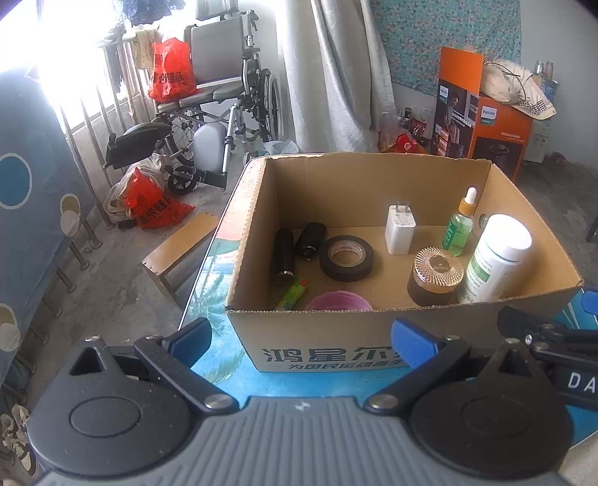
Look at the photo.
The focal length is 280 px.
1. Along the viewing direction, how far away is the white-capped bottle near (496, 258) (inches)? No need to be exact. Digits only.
8
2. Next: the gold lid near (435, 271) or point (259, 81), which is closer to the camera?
gold lid near (435, 271)
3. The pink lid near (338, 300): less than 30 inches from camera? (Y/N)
Y
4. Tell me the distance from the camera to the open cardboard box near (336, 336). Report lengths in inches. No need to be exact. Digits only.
8
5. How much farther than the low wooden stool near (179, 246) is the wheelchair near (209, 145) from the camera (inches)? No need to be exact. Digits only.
7
